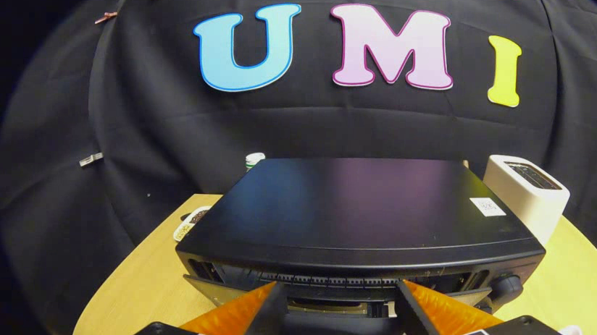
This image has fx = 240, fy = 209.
Point <243, 132> vs the toaster oven at <359, 223>, which is nearer the lens? -> The toaster oven at <359, 223>.
What's the distance from my viewpoint to point <385, 255>, in millimeters? -> 145 mm.
Can you tell how far point <506, 107> is from the camera, in millimeters? -> 561 mm.
what is distance of point <190, 331> to the camera
I need it in millimeters. -> 67 mm.
Depth to point <452, 308>, please. I need it in millimeters. -> 78 mm.
For this image, is point <277, 123> less than 1000 mm away from the camera? (yes/no) -> Yes.
